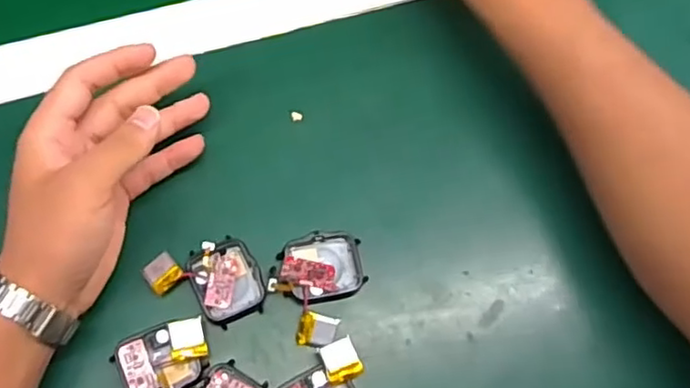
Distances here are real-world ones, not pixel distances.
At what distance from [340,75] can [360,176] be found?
69 millimetres

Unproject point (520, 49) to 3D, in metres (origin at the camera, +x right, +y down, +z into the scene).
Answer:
(0.099, -0.082, 0.385)

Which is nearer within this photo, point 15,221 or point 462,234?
point 15,221

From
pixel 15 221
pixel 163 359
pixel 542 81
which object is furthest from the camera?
pixel 542 81

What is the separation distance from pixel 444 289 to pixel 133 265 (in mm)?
183

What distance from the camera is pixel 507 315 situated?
0.381m

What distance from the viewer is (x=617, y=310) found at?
1.250 ft

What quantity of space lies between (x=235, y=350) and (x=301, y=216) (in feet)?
0.302

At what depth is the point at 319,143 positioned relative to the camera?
1.341ft

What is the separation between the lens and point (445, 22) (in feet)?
1.445

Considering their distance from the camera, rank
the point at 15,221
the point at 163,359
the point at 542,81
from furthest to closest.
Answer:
the point at 542,81, the point at 163,359, the point at 15,221

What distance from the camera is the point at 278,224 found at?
0.388 meters

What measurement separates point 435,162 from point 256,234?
0.123 metres

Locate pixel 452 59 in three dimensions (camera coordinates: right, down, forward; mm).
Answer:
(69, -86, 429)

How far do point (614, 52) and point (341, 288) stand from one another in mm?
194

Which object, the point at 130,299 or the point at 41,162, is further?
the point at 130,299

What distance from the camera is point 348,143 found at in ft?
1.349

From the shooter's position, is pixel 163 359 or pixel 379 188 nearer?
pixel 163 359

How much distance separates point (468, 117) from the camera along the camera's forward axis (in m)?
0.420

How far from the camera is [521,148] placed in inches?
16.16

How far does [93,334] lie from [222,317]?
7.2 cm

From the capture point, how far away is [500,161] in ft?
1.343

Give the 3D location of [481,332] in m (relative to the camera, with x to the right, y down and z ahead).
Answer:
(0.078, 0.081, 0.375)
